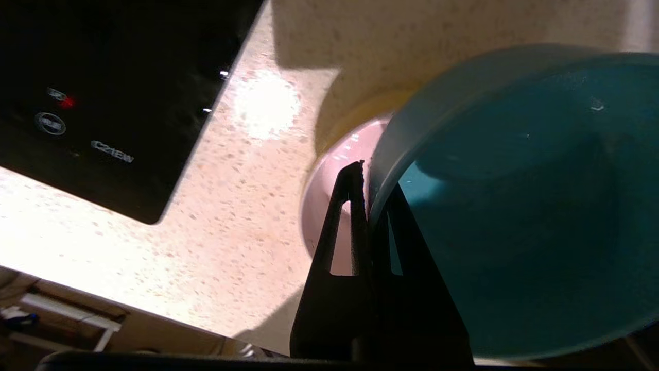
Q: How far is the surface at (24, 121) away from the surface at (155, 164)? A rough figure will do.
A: About 67 mm
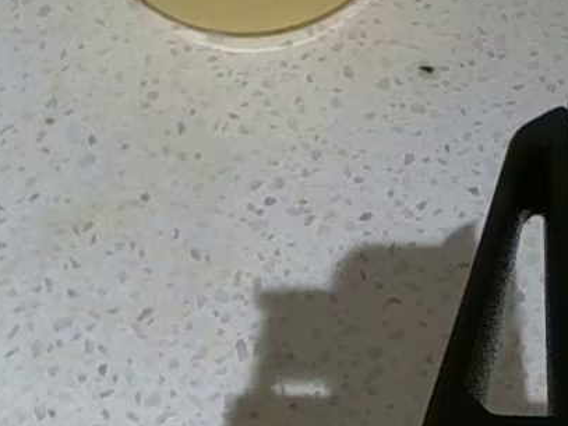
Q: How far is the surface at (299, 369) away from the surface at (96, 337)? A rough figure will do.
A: About 60 mm
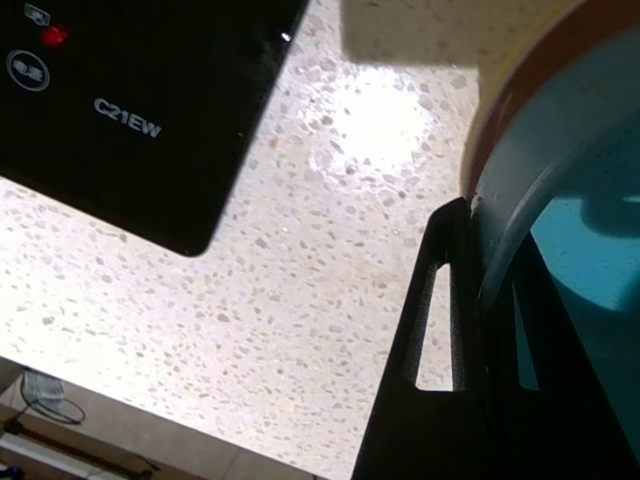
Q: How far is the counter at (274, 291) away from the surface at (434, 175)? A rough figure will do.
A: About 82 mm
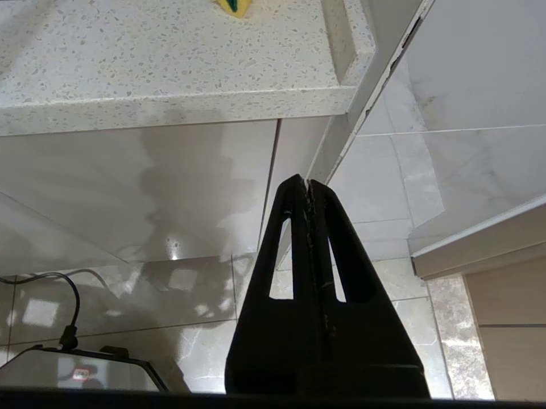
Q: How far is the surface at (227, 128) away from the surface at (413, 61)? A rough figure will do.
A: About 183 mm
